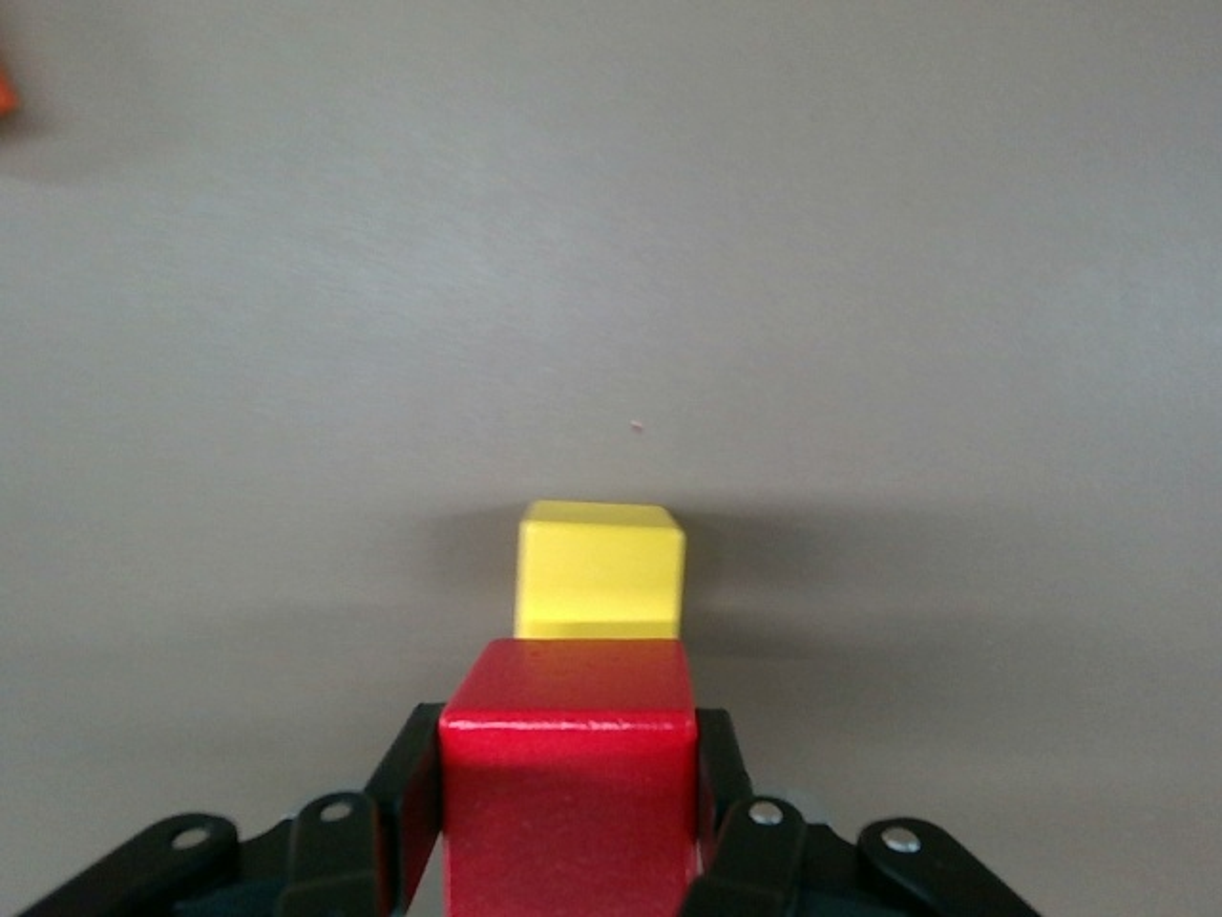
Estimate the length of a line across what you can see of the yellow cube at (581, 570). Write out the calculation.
Actual size ≈ 5.2 cm
Edge pixels: (518, 570), (682, 570)
Apparent size = 682 - 518 = 164 px
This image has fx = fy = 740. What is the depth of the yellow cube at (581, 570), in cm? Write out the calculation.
Distance from the camera = focal length * actual size / apparent size = 740 * 5.2 / 164 = 23.5 cm
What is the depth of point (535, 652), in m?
0.181
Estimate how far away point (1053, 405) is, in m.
0.285
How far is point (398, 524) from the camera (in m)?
0.276
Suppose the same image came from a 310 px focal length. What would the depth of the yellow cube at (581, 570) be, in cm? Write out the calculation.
Distance from the camera = focal length * actual size / apparent size = 310 * 5.2 / 164 = 9.8 cm
